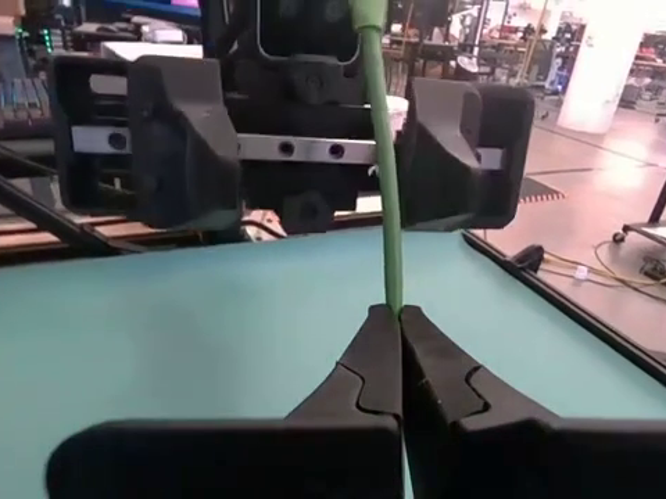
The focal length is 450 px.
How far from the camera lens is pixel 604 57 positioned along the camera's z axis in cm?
420.7

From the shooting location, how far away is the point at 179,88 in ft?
0.47

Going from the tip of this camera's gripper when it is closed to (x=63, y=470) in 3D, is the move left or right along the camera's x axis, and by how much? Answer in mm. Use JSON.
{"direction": "left", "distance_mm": 37}

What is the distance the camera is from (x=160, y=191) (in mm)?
154

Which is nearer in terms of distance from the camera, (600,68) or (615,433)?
(615,433)

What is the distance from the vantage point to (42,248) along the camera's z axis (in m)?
0.57

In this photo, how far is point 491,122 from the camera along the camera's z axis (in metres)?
0.19

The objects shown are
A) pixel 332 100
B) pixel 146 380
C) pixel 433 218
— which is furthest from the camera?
pixel 146 380

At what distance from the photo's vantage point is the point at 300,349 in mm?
463

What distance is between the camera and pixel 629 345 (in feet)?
1.56

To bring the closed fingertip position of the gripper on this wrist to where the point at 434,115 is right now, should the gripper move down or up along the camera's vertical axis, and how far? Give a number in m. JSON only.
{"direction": "up", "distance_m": 0.066}

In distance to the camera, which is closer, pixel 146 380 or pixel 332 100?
pixel 332 100

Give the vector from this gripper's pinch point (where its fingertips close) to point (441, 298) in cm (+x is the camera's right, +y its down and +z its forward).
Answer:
(12.3, 4.3, 45.2)

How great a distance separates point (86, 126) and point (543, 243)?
2.79 metres

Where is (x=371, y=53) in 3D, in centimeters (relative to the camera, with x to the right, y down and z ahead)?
(1.0, -5.1, 11.5)

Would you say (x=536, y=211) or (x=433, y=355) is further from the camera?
(x=536, y=211)

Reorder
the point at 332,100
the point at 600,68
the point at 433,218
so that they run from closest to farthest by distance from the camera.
the point at 433,218 < the point at 332,100 < the point at 600,68

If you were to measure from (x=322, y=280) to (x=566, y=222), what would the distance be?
2811 millimetres

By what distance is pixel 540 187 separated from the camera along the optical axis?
11.355 ft

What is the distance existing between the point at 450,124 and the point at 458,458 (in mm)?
122

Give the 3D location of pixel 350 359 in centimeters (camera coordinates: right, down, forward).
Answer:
(0.3, 1.9, 7.6)

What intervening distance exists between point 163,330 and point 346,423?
1.564 ft

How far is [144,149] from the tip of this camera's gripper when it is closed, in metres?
0.10

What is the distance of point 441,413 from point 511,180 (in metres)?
0.15

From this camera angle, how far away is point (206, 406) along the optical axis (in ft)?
1.28

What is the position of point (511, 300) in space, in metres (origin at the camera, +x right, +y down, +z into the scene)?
(0.230, 0.065, 0.564)

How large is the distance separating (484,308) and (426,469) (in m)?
0.51
